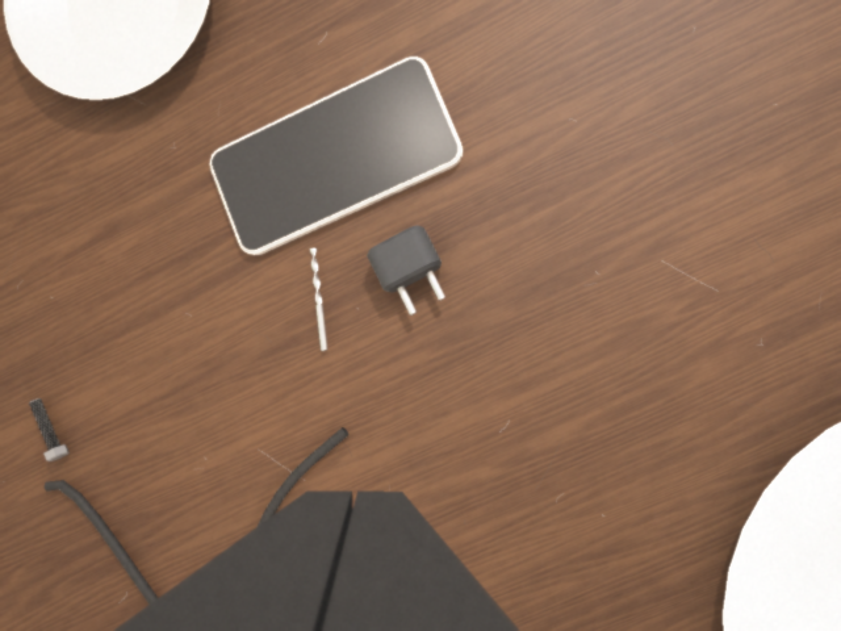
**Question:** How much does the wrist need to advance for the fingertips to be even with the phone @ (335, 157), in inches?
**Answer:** 12.0 in.

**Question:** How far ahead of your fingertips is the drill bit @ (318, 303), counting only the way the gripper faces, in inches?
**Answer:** 11.2 in.

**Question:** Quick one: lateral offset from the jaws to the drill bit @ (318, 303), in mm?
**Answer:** Left by 48 mm.

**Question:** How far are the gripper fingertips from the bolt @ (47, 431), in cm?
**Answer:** 37.9 cm.

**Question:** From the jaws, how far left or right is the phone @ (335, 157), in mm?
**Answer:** Left by 37 mm.

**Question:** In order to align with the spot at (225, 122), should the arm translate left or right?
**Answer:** Left.

